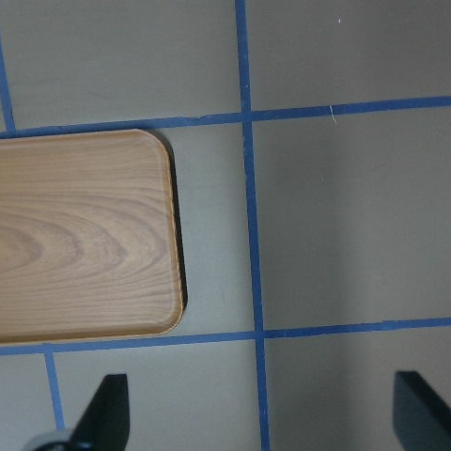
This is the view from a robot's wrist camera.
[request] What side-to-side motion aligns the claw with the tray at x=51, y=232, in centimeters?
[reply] 19.9 cm to the left to line up with the tray at x=51, y=232.
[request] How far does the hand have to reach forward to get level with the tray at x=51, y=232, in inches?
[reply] 12.3 in.
